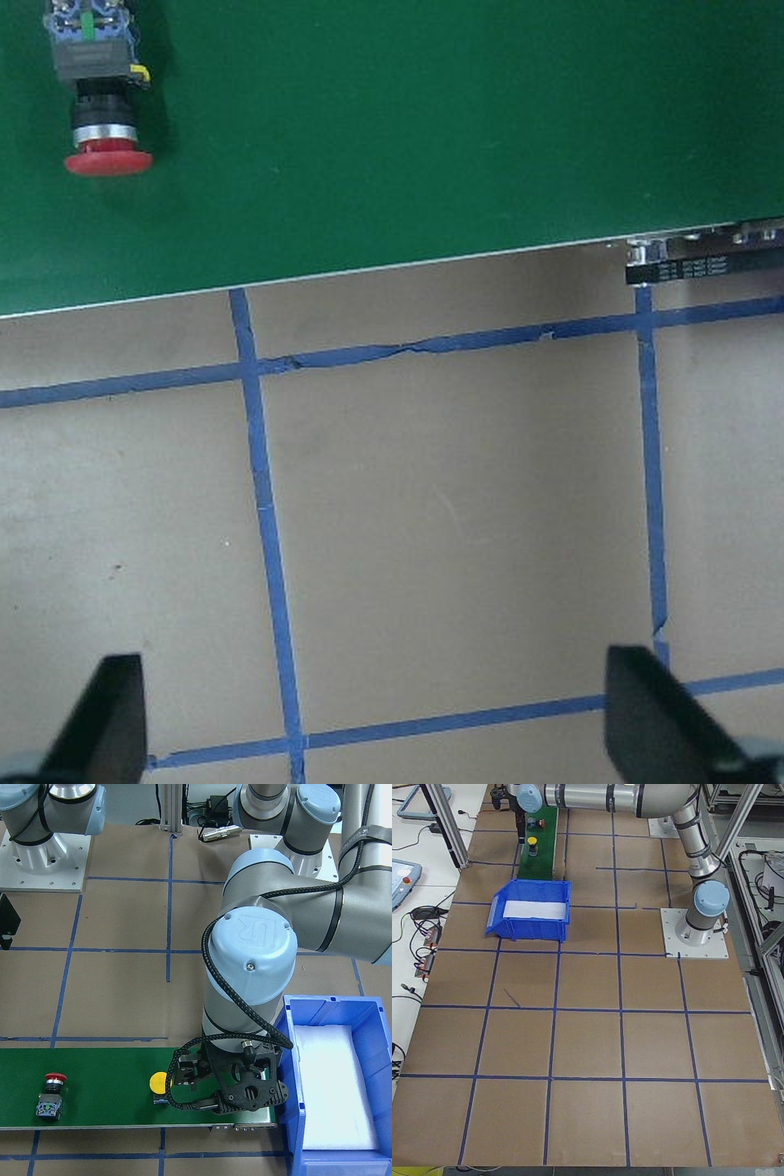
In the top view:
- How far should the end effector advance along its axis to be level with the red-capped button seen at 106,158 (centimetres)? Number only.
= 20
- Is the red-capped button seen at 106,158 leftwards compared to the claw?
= Yes.
